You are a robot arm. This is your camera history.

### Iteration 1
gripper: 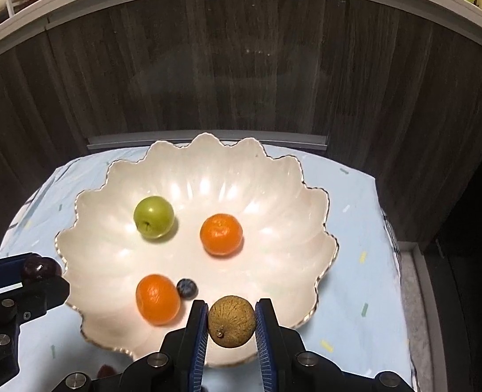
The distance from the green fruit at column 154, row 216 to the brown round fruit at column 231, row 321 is 21.3 cm.

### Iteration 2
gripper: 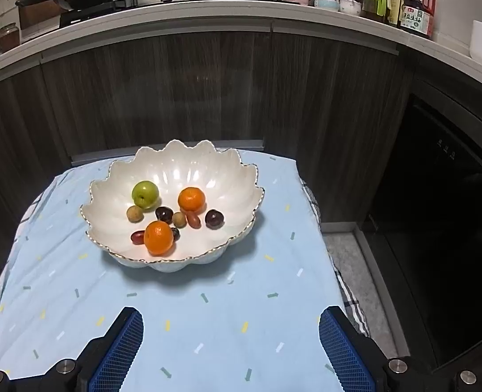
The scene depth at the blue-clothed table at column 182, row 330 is 30.2 cm.
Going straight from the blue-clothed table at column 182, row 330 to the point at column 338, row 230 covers 88.2 cm.
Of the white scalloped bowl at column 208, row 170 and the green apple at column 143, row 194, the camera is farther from the white scalloped bowl.
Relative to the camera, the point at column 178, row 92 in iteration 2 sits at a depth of 65.3 cm.
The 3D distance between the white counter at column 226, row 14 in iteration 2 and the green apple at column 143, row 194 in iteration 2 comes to 43.7 cm.

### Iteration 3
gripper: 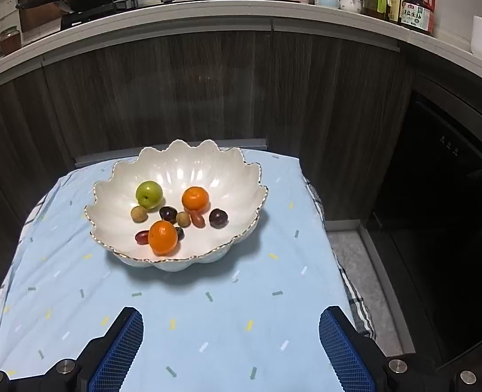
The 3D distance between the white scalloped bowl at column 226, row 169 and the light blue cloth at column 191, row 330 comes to 28.9 cm.
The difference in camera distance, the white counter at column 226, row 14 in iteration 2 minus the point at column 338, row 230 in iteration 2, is -52.9 cm.
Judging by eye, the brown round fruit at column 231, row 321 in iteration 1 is 10.1 cm from the camera.
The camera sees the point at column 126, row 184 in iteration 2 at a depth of 47.3 cm.
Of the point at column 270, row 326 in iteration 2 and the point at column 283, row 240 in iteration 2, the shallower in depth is the point at column 270, row 326 in iteration 2.
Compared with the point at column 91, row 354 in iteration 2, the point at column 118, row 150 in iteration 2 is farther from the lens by 66.6 cm.
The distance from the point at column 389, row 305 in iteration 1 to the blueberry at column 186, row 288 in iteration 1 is 21.4 cm.
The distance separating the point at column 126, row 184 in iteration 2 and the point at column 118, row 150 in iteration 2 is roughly 31.9 cm.
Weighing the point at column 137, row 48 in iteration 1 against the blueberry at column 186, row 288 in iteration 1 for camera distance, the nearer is the blueberry at column 186, row 288 in iteration 1.
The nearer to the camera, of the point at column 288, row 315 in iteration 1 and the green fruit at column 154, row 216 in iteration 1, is the point at column 288, row 315 in iteration 1.
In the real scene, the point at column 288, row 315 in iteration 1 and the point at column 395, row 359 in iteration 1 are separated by 12.7 cm, point to point.
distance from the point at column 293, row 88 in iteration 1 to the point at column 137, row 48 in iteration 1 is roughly 31.3 cm
